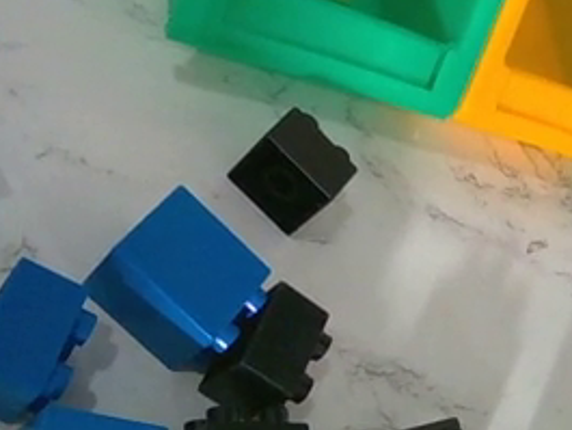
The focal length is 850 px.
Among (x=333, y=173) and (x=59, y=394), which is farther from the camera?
(x=333, y=173)

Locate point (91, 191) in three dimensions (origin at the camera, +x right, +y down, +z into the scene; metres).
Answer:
(-0.061, -0.007, 0.280)

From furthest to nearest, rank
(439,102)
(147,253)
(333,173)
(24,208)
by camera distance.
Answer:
(439,102)
(333,173)
(24,208)
(147,253)

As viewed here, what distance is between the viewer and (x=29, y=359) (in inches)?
8.51

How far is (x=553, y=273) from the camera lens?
37.4 centimetres

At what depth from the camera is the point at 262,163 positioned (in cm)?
29.9

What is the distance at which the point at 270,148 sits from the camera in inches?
11.44

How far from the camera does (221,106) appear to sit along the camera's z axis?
1.053 feet

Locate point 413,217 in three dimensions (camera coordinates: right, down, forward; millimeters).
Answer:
(53, 1, 345)

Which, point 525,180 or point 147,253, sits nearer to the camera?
point 147,253

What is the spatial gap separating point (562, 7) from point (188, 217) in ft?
0.957

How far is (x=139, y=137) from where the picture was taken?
0.298m

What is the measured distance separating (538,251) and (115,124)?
19.6 centimetres

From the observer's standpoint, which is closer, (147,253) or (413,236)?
(147,253)

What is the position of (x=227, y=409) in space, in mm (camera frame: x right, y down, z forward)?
(-16, 54, 240)

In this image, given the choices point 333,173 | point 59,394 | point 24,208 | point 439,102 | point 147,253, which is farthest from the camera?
point 439,102

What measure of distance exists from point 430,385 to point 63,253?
0.140 metres

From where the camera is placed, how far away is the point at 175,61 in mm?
319

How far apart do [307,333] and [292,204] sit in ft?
0.202

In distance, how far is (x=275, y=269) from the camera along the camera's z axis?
30.1 cm

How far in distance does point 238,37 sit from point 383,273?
10.3 centimetres

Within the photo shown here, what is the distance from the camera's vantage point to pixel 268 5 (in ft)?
0.968
